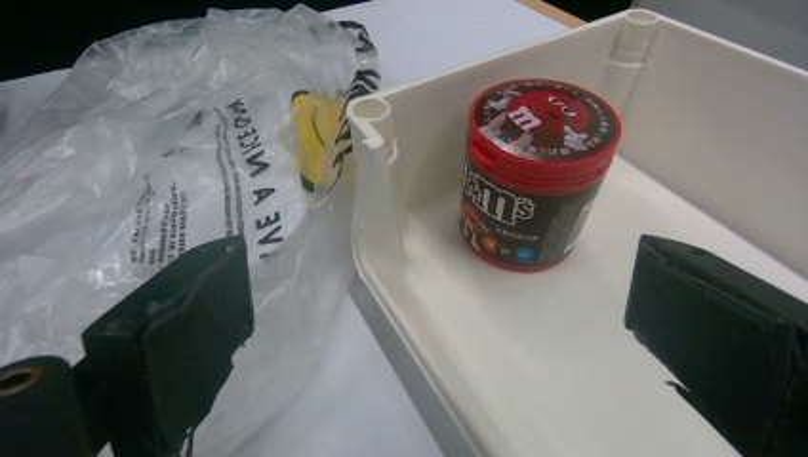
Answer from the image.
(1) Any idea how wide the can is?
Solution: 5.8 centimetres
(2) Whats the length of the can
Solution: 9.3 centimetres
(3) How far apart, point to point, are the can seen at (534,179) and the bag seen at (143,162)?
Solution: 22.6 centimetres
